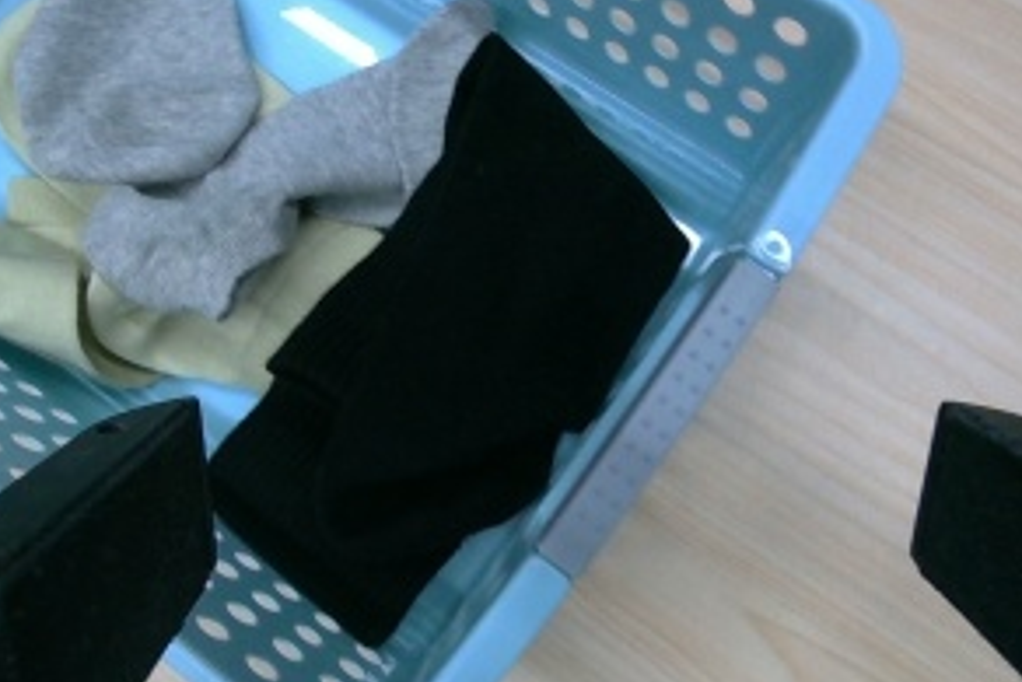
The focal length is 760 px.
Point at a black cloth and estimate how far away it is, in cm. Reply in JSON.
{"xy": [530, 292], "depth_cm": 21.6}
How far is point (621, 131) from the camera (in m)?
0.26
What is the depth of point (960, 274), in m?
0.24
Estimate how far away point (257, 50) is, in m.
0.27
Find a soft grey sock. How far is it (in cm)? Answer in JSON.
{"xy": [138, 96], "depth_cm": 24.4}
